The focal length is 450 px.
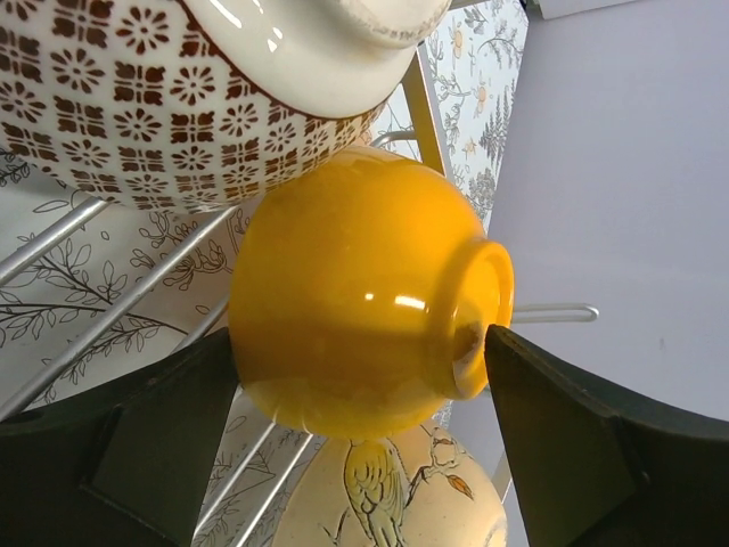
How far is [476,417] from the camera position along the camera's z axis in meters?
0.434

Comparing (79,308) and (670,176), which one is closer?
(79,308)

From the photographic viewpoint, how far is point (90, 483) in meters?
0.069

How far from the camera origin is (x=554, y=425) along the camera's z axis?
9.5 cm

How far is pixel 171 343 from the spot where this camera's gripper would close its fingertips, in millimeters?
76

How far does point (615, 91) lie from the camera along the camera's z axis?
40.4 cm

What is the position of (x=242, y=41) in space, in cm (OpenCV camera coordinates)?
(-1.8, -3.6, 6.7)

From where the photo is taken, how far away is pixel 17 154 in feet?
0.277

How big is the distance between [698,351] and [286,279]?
37.0 cm

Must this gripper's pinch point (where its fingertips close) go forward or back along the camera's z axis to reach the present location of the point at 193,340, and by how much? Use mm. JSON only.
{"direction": "forward", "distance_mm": 29}

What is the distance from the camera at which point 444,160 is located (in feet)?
0.596

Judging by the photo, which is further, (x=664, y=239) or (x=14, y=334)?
(x=664, y=239)

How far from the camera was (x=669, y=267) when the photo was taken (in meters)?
0.366

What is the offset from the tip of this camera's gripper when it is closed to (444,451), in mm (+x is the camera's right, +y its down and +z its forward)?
(35, 54, 40)

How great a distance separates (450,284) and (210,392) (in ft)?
0.238

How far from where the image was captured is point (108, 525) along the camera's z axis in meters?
0.075

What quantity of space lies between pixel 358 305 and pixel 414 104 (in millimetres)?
90

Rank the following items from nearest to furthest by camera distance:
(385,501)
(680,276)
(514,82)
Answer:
(385,501) < (680,276) < (514,82)

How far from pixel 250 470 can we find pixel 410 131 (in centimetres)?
17.3

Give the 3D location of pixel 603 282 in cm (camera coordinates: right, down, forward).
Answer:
(20.9, 0.3, 39.0)

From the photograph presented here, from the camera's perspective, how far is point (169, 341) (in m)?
0.169

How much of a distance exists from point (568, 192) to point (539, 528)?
37.2 cm

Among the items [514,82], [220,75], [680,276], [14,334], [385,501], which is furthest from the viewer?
[514,82]

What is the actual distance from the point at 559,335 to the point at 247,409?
30.4 centimetres

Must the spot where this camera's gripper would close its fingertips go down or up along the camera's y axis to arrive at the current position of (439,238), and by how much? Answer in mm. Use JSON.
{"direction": "up", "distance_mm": 30}

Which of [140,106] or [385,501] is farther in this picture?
[385,501]

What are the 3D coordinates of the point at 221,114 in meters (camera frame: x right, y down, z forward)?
(-0.024, -0.027, 0.074)
